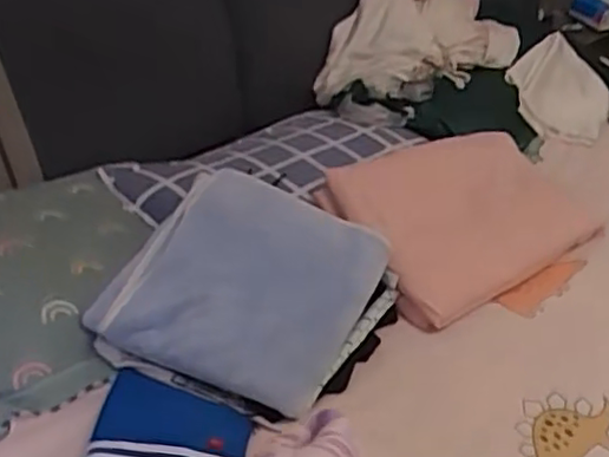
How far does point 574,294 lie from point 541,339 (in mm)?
132

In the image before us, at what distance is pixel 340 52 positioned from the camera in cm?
164.1

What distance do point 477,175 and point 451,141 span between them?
0.088 metres

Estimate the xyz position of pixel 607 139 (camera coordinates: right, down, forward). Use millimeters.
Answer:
(674, -201, 1577)

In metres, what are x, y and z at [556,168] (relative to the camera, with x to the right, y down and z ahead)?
(0.516, -0.126, 1.465)

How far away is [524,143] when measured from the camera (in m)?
1.586

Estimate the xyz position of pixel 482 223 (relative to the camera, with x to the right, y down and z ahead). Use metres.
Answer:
(0.322, -0.010, 1.313)

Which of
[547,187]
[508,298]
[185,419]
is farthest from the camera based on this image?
[547,187]

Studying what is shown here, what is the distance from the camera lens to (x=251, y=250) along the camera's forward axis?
1.167 m

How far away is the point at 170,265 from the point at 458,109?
0.727 metres

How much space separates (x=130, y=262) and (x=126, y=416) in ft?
0.768

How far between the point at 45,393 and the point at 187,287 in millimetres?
235

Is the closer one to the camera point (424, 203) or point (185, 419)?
point (185, 419)

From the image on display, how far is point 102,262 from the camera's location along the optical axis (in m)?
1.197

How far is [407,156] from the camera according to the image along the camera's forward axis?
4.539 ft

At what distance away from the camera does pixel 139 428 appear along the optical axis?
3.509 ft

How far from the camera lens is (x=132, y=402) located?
3.577ft

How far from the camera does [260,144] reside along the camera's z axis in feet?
4.820

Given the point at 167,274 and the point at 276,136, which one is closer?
the point at 167,274

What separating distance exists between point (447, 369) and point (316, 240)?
0.291m

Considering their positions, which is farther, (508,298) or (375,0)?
(375,0)

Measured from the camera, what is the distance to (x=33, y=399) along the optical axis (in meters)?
1.079

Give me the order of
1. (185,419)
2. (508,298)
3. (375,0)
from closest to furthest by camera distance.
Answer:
(185,419)
(508,298)
(375,0)
